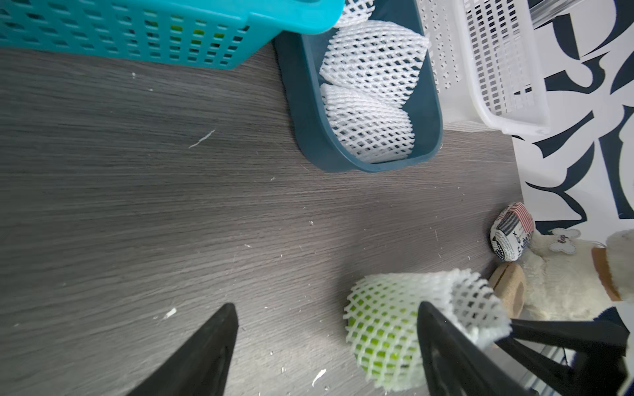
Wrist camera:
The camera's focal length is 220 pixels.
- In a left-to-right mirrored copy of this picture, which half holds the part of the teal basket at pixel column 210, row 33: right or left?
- right
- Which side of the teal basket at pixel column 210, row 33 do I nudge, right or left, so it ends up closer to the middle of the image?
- left
